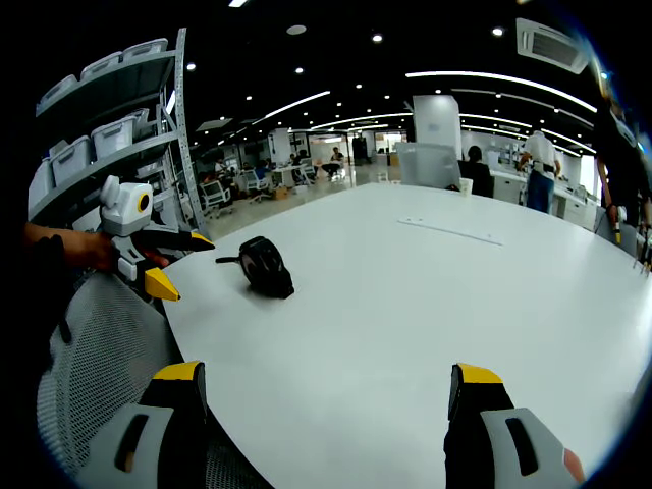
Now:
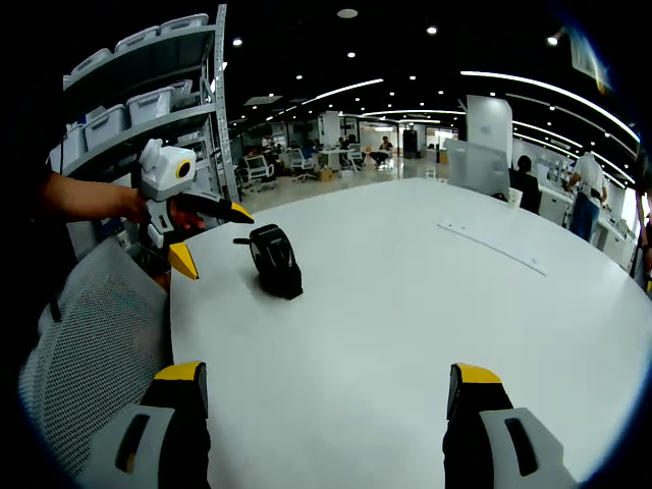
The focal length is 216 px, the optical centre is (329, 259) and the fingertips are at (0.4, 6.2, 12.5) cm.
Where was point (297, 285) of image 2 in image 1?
[289, 286]
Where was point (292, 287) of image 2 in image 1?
[285, 288]
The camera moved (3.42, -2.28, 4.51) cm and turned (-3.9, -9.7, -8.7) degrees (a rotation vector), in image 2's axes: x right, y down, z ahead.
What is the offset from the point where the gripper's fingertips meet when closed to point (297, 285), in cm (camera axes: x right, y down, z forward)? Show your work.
Match in image 1: (289, 286)
Lens distortion: small
With the camera's turn undone = (289, 286) rotated by (3.9, 9.7, 8.7) degrees = (324, 267)
Shift in x = 324 - 297 = 27 px
Pixels from centre = 324 - 329 = -5 px
Depth = (focal length * move right - pixels from centre * move ahead) / shift = (216 * 3.42 - (-5) * 4.51) / 27 = (738.72 - (-22.55)) / 27 = 761.27 / 27 = 28.2 cm
Right of the camera ~ -4.3 cm
Down from the camera ~ 3.5 cm
Offset = (right, down, depth) - fingertips = (-4.3, 3.5, 28.2) - (0.4, 6.2, 12.5) = (-4.7, -2.7, 15.7) cm
Between the fingers? no
